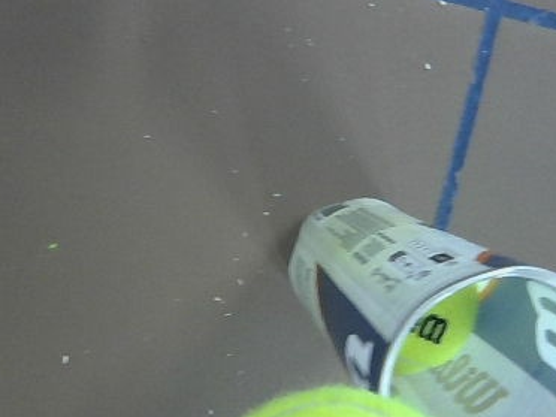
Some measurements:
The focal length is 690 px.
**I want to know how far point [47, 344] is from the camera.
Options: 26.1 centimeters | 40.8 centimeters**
40.8 centimeters

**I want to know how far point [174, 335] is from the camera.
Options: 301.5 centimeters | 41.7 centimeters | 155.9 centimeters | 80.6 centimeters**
41.7 centimeters

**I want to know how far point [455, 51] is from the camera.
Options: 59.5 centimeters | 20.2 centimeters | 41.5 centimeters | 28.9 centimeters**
41.5 centimeters

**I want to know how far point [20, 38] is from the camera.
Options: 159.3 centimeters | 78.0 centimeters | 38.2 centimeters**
38.2 centimeters

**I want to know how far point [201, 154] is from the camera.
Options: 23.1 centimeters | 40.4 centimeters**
40.4 centimeters

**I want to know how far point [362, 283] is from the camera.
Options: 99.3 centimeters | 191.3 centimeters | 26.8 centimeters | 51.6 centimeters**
26.8 centimeters

